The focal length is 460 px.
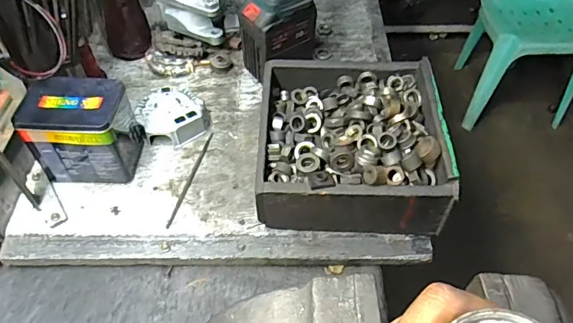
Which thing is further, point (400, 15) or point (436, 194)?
point (400, 15)

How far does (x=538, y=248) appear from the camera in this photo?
65.08 inches

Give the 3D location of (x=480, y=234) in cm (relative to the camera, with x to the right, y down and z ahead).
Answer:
(68.6, 26.0, 161.8)

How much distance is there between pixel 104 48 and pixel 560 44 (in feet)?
5.27

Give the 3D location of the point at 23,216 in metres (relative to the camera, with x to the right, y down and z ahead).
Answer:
(-0.366, 0.077, 0.635)

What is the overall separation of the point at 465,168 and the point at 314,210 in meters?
1.39

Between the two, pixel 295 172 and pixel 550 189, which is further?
pixel 550 189

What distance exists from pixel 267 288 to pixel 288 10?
41.9cm

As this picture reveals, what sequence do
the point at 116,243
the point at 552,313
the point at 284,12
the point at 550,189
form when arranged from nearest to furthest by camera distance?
the point at 552,313
the point at 116,243
the point at 284,12
the point at 550,189

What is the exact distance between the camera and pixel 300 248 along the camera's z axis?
0.62 meters

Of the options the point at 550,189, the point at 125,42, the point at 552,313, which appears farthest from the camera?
the point at 550,189

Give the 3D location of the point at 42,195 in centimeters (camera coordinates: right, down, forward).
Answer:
(-34.9, 4.8, 65.3)

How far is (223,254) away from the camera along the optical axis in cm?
60.9

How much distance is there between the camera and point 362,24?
3.068 feet

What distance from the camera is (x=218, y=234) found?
2.055 ft

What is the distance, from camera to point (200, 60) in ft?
2.76

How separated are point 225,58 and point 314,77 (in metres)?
0.20

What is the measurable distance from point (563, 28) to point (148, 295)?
6.378ft

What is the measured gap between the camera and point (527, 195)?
1.91 meters

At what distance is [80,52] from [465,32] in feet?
7.05

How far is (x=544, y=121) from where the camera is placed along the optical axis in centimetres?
202.0

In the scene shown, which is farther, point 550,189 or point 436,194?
point 550,189

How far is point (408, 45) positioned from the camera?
239.4 cm
